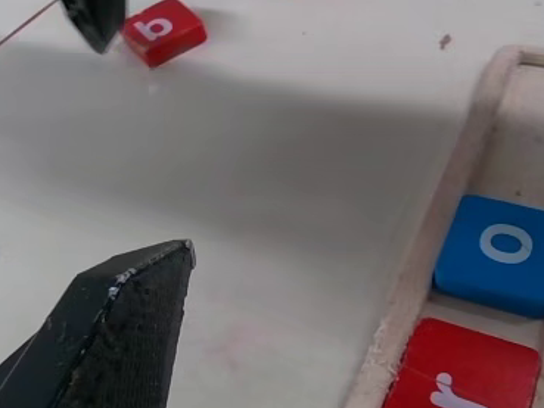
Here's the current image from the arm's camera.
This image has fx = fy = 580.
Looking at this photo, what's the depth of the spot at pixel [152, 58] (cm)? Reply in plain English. The estimated depth of the spot at pixel [152, 58] from the camera is 25.7cm.
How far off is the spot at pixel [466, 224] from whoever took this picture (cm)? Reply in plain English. Seen from the camera, the spot at pixel [466, 224] lies at a depth of 16.0cm.
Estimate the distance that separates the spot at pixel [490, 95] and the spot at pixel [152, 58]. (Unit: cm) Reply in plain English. The distance separating the spot at pixel [490, 95] and the spot at pixel [152, 58] is roughly 14.2cm.
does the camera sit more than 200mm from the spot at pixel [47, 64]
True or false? true
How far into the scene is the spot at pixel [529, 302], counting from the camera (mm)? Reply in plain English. The spot at pixel [529, 302] sits 143mm from the camera.
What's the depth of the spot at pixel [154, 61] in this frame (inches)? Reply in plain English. The spot at pixel [154, 61] appears at a camera distance of 10.1in.
